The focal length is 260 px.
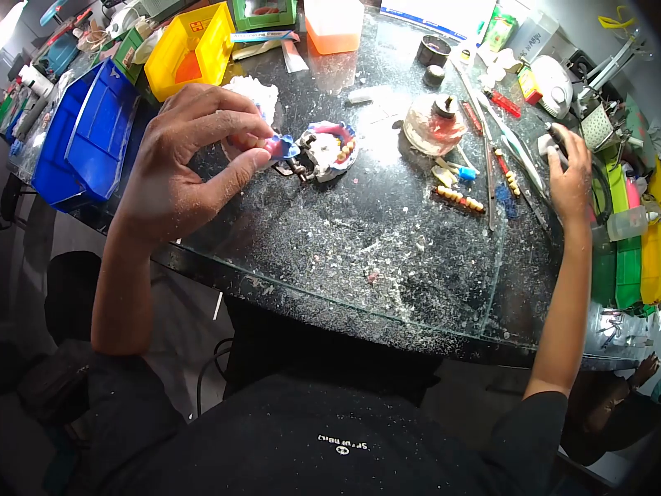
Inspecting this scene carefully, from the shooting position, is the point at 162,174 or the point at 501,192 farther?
the point at 501,192

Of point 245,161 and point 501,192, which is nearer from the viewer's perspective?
point 245,161

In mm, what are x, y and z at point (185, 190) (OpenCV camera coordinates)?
(-89, -35, 135)

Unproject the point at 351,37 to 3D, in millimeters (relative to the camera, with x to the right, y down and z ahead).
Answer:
(38, -318, 286)

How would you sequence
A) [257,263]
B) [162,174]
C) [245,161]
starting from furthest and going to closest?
[257,263], [245,161], [162,174]

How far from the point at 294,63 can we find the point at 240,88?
0.112 metres

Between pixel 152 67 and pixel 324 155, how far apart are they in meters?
0.291

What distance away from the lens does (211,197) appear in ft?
0.474

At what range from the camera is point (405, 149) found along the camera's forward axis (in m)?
0.298

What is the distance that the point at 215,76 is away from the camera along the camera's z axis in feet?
0.955

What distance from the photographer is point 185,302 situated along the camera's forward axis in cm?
99.1

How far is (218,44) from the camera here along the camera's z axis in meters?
0.266

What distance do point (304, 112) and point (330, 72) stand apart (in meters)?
0.089

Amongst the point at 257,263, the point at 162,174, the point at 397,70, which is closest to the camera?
the point at 162,174

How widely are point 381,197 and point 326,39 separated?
256 mm

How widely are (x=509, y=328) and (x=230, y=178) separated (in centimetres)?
37.2

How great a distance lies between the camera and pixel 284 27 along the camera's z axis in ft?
1.054

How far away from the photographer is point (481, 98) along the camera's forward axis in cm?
30.4

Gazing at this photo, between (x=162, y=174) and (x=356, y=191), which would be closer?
(x=162, y=174)

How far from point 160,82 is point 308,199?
293mm

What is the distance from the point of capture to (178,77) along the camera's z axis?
277 millimetres

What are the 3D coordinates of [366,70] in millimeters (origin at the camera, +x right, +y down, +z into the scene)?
(59, -266, 312)

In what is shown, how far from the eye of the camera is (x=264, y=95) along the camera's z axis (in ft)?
0.863
